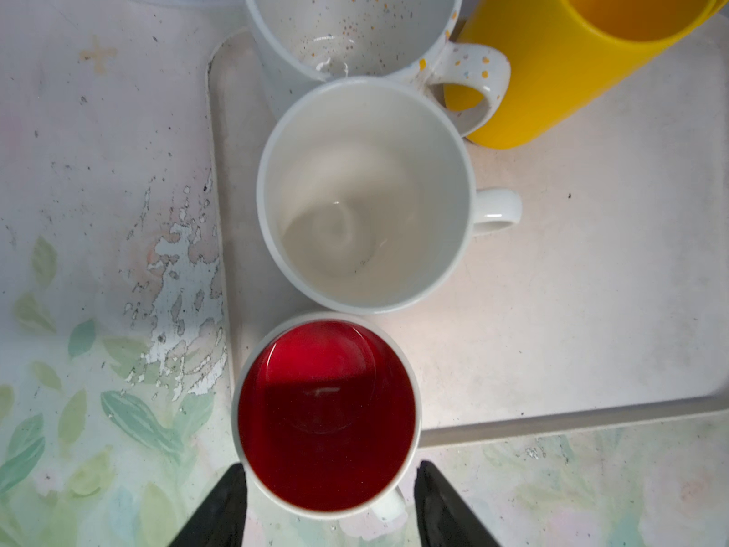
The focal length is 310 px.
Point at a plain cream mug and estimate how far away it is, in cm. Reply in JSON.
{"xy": [339, 143], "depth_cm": 14.1}
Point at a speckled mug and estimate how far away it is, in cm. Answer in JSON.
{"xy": [320, 40], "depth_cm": 20.6}
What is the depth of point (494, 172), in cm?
21.8
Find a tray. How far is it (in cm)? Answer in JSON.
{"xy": [591, 320], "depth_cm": 22.5}
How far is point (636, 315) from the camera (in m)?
0.23
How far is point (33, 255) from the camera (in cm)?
20.1
